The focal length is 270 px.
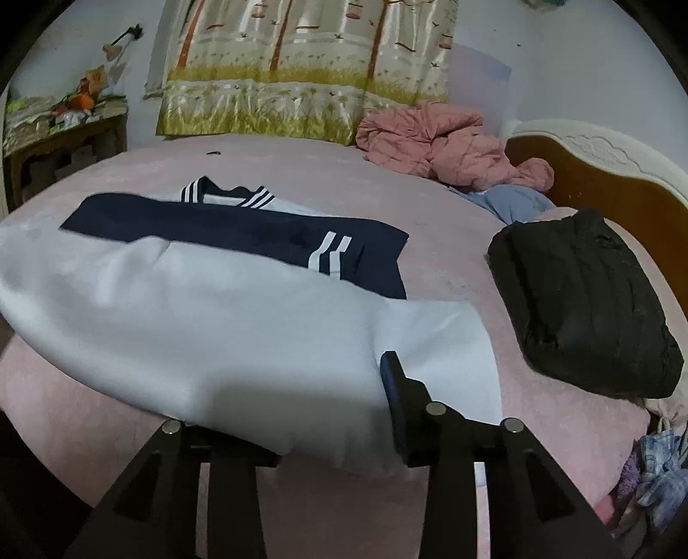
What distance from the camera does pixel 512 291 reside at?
295 millimetres

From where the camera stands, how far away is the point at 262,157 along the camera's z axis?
773 mm

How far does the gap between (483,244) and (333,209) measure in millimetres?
310

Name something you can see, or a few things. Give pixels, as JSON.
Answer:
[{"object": "headboard", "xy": [611, 172]}]

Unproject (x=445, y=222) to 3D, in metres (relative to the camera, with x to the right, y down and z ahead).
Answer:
(0.226, -0.149, 0.544)

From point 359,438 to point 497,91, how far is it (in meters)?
1.767

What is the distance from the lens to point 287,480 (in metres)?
0.117

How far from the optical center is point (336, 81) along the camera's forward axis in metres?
1.001

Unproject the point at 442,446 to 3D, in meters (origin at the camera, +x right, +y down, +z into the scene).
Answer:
(0.029, 0.046, 0.064)

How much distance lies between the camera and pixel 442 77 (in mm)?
1009

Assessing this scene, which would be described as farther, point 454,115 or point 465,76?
point 465,76

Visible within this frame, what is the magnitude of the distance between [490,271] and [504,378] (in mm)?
235

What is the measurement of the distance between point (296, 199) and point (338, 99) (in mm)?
959

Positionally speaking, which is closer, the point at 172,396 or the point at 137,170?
the point at 172,396

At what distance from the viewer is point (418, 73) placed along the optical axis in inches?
39.50

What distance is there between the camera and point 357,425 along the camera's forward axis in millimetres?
103

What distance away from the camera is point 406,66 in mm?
985

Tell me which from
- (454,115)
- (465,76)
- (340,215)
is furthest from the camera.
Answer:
(465,76)
